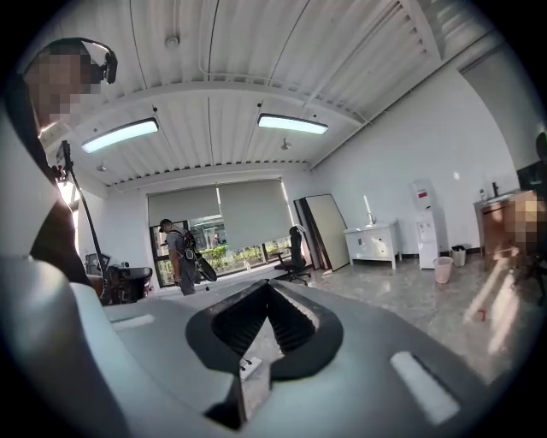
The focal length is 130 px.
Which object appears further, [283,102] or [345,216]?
[345,216]

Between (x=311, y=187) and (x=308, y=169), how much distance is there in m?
0.611

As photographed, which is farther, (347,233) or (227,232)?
(227,232)

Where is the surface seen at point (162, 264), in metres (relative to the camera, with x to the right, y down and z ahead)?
(-2.587, 1.188, 2.421)

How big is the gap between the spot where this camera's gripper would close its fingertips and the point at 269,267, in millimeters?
3013

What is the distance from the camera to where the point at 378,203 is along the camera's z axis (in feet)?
7.546

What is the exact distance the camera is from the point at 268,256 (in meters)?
3.280

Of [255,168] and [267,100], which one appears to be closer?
[267,100]

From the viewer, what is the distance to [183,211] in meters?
2.774

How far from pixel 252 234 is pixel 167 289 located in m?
2.416

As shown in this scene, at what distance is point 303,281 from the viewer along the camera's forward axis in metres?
2.359

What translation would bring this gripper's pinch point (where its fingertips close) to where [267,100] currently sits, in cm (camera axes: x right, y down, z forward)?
(-5.3, -174.7, 142.3)

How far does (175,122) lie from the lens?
141.8 centimetres

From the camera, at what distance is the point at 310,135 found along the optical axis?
2570mm

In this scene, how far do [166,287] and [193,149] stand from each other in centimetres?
318.7

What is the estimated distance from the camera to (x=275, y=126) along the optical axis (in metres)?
1.653

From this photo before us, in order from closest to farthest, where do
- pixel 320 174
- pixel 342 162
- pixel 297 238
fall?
pixel 297 238, pixel 342 162, pixel 320 174

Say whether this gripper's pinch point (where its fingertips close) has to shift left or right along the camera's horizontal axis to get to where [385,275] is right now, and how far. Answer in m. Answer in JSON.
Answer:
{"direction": "right", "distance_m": 1.955}

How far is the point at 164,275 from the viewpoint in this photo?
239.5cm

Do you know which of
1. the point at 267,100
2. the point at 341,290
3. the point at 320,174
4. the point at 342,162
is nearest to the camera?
the point at 267,100

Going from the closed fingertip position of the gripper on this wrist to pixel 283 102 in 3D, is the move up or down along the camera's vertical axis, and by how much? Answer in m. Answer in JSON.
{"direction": "up", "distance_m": 1.796}

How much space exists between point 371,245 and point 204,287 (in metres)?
3.552

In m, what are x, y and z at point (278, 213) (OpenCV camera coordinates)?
(0.194, -0.046, 3.542)

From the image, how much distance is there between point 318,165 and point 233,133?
9.124 feet

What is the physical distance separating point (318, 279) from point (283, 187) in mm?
2587

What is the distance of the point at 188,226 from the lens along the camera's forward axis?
9.093 ft

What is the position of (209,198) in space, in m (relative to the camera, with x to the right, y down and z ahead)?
(-1.536, -0.405, 3.031)
